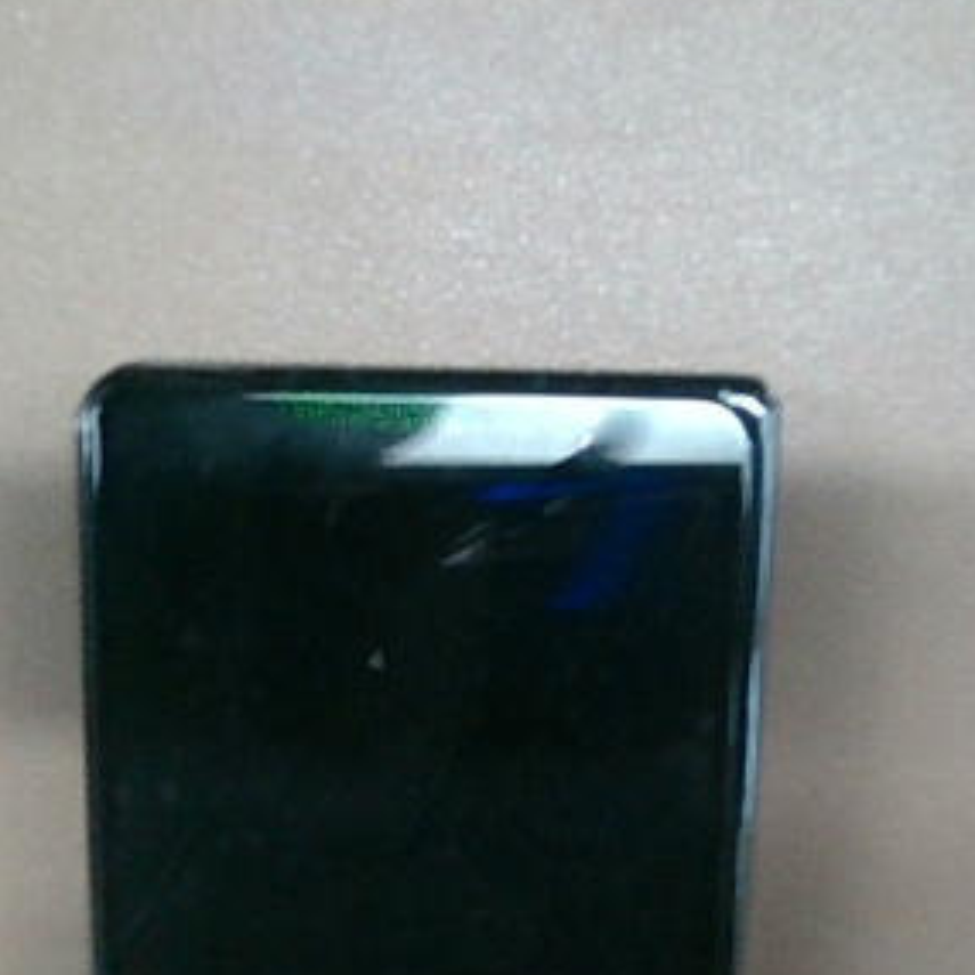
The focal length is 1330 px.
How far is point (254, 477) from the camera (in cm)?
13.1
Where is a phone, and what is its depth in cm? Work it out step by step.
Location: (425, 620)
Edge pixels: (97, 925), (737, 925)
Apparent size = 737 - 97 = 640 px
Real size: about 6.8 cm
Depth = focal length * real size / apparent size = 1330 * 6.8 / 640 = 14.1 cm
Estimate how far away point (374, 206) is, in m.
0.14
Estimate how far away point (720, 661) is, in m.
0.13
